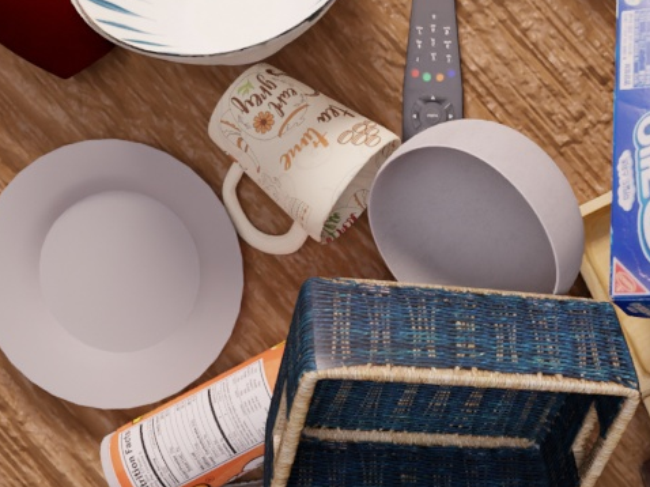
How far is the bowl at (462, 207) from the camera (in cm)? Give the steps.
Opposite edges: (368, 211), (580, 211)
Actual size ~ 12.8 cm
Size in the image = 580 - 368 = 212 px
Focal length ~ 1250 px
Distance = focal length * actual size / size in the image = 1250 * 12.8 / 212 = 75.5 cm
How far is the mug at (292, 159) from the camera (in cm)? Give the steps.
Opposite edges: (209, 122), (367, 208)
Actual size ~ 11.2 cm
Size in the image = sqrt((367 - 209)**2 + (208 - 122)**2) = 180 px
Distance = focal length * actual size / size in the image = 1250 * 11.2 / 180 = 77.8 cm
